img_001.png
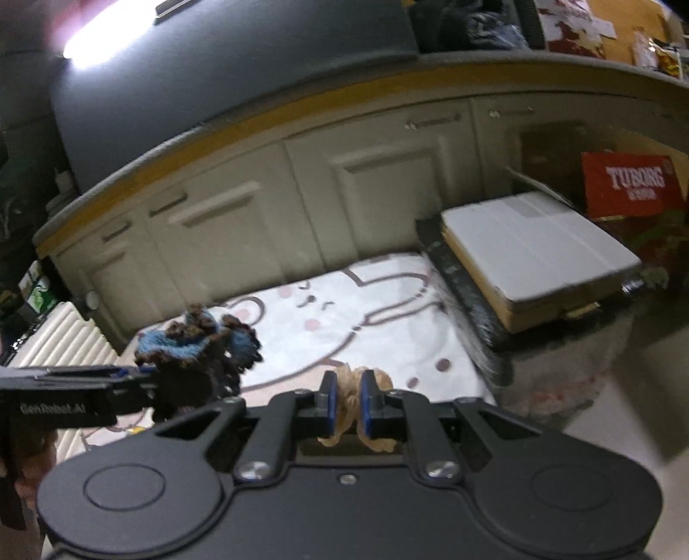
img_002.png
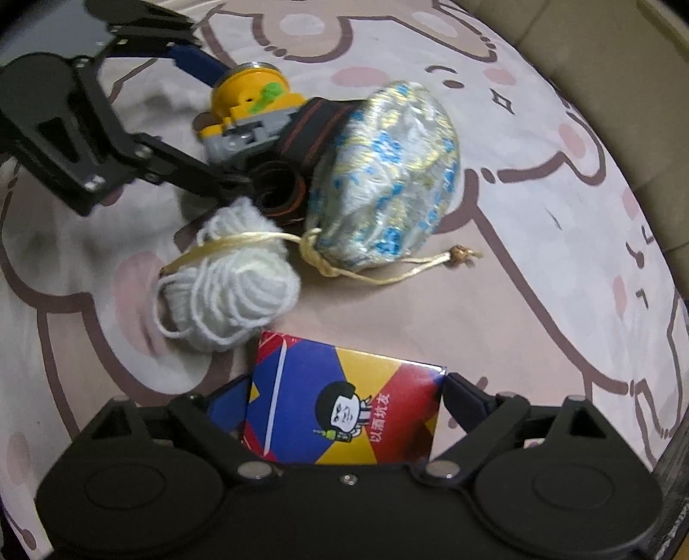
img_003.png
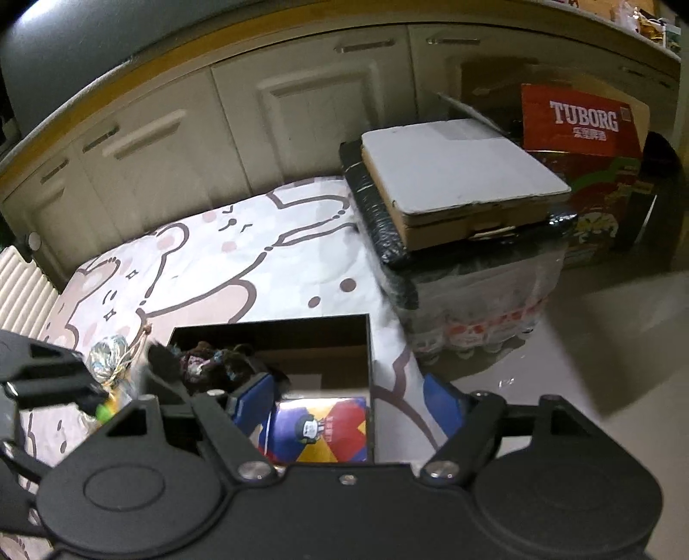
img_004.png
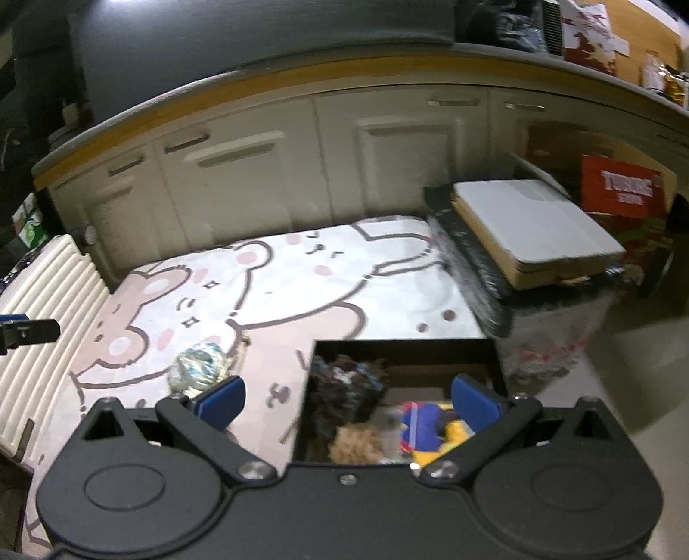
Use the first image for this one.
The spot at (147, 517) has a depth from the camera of 3.5 cm.
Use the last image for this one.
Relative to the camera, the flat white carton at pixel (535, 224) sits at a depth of 38.5 cm.
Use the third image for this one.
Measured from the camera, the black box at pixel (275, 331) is 28.9 cm away.
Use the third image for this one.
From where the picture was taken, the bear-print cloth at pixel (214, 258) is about 47.8 cm away.
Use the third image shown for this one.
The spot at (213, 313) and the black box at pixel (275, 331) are 15.3 cm apart.
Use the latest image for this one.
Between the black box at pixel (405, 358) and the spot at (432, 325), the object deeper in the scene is the spot at (432, 325).
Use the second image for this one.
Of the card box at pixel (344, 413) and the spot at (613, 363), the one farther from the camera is the spot at (613, 363).
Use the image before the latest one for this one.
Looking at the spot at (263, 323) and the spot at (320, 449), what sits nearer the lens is the spot at (320, 449).
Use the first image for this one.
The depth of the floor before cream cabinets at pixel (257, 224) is 60.5 cm.
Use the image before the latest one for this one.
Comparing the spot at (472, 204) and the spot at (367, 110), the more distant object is the spot at (367, 110).
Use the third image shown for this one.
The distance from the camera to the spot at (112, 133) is 43.8 cm.
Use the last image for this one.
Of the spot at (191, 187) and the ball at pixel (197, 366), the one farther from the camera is the spot at (191, 187).
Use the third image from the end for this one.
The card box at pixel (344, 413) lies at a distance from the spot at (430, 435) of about 4.0 cm.
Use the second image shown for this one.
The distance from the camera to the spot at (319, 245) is 13.9 cm.
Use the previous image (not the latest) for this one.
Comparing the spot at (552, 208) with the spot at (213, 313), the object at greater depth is the spot at (213, 313).
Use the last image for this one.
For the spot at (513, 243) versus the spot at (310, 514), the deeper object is the spot at (513, 243).
